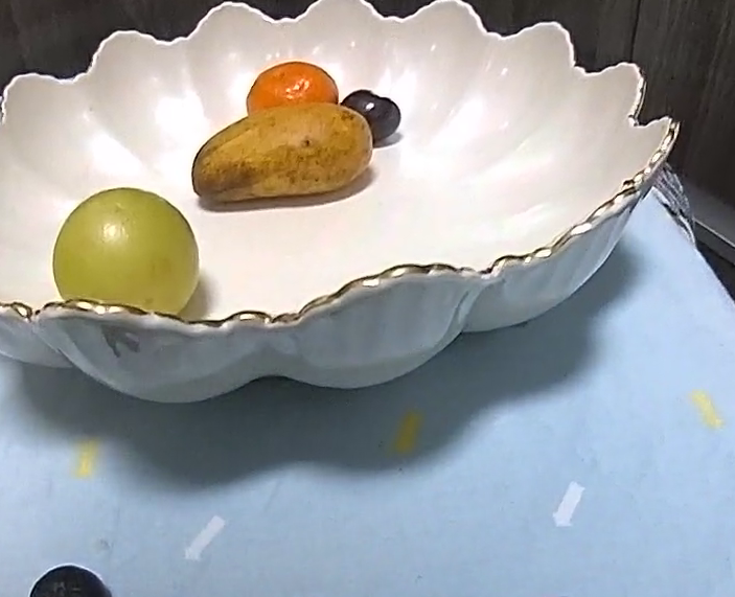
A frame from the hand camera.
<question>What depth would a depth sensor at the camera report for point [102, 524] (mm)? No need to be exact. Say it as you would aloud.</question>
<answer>One hundred fifty-seven millimetres</answer>
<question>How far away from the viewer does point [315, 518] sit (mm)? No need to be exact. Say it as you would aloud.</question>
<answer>One hundred fifty-eight millimetres</answer>
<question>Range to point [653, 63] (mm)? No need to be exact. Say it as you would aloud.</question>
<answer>Three hundred ninety-one millimetres</answer>
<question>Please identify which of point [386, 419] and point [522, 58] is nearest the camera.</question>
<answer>Point [386, 419]</answer>
